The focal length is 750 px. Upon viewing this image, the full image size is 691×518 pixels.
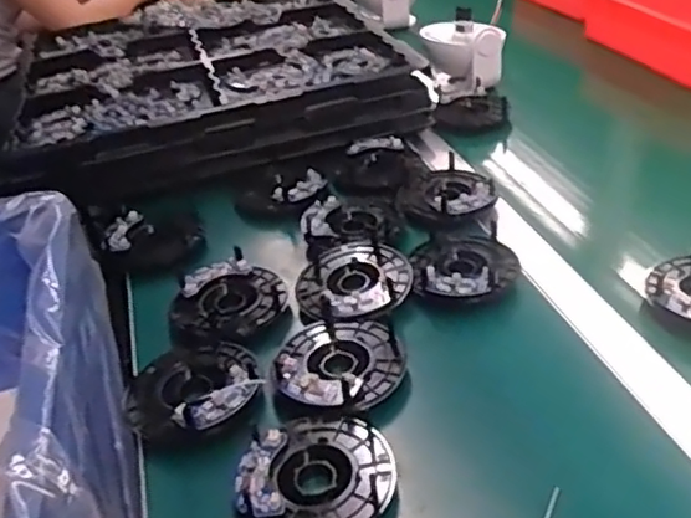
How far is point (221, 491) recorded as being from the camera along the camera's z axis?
50.4 centimetres

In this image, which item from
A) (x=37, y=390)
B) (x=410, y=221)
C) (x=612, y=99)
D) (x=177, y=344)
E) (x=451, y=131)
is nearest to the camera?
(x=37, y=390)

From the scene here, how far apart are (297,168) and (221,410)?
368mm

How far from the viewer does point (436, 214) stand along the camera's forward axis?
0.747 m

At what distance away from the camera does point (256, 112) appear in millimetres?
859

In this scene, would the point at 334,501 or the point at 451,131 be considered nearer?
the point at 334,501

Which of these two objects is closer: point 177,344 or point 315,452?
point 315,452

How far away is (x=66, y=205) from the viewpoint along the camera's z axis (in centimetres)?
60.6

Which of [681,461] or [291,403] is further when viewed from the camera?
[291,403]

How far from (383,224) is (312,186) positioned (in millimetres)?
110

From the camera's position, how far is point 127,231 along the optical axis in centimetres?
77.0

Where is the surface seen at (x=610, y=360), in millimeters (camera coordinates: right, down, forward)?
(201, 77, 566)

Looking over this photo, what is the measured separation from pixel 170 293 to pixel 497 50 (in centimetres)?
57.0

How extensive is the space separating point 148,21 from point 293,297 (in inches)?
26.99

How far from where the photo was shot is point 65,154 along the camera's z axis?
0.805 meters

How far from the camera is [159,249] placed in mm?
759

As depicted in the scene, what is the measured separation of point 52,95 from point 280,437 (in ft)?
2.127

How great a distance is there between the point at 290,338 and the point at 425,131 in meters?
0.414

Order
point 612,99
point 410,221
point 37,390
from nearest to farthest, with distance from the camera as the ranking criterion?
1. point 37,390
2. point 410,221
3. point 612,99

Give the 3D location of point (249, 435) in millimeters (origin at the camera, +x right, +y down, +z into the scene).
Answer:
(-66, 121, 529)

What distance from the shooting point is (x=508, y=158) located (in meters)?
1.263

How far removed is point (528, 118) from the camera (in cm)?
124.1

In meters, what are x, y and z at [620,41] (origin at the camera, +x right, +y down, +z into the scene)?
(0.404, -0.319, 1.065)
